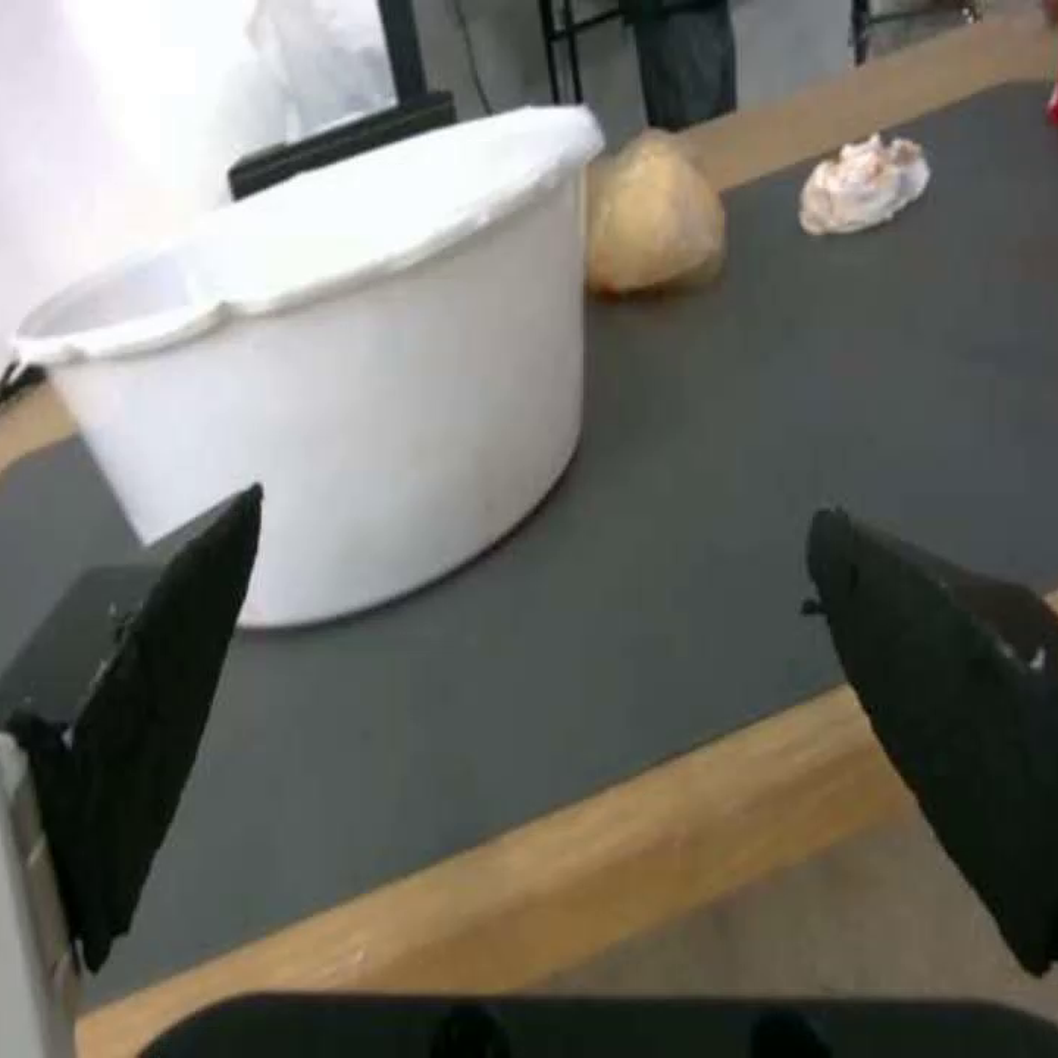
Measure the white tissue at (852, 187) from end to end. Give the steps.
True size ≈ 7.0 cm
Endpoints: (801, 206), (925, 162)
Size in pixels = √((925 - 801)² + (206 - 162)²) = 132 px
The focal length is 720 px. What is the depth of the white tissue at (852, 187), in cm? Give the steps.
Distance = focal length · true size / size in pixels = 720 · 7.0 / 132 = 38.2 cm
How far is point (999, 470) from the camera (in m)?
0.213
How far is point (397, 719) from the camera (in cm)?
20.3
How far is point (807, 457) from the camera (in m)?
0.245
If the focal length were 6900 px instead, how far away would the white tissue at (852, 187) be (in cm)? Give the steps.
Distance = focal length · true size / size in pixels = 6900 · 7.0 / 132 = 365.9 cm
